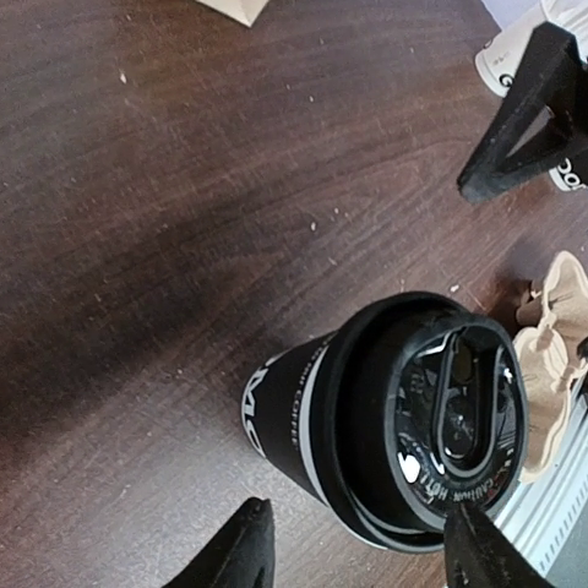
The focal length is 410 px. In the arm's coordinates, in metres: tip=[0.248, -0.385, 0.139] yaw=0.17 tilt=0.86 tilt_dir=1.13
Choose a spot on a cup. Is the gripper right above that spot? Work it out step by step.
Cup: pixel (392, 415)
Going straight down, the gripper lands at: (337, 510)
Gap right in the image ≈ 0.010 m
Gap up in the image ≈ 0.027 m
Image right, in the arm's axes = (cos(yaw), sin(yaw)) = (cos(0.17), sin(0.17)) = (0.986, 0.169)
Image up, in the arm's axes = (-sin(yaw), cos(yaw)) = (-0.169, 0.986)
Move = gap right × image right + gap up × image up = 0.010 × (0.986, 0.169) + 0.027 × (-0.169, 0.986) = (0.005, 0.028) m
New position = tip + move = (0.248, -0.385) + (0.005, 0.028) = (0.253, -0.357) m
Length of the move = √(0.005² + 0.028²) = 0.028 m
Lined up (within 0.02 m)? 0.028 ≥ 0.02, so no
